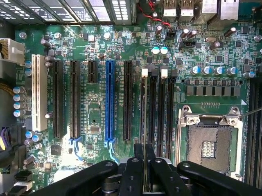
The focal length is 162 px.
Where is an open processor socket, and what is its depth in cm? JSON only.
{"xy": [209, 143], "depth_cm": 18.7}
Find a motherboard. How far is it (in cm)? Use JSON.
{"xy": [102, 110], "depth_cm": 19.2}
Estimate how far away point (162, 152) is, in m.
0.188
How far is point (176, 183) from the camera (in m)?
0.080
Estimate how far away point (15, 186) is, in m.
0.189
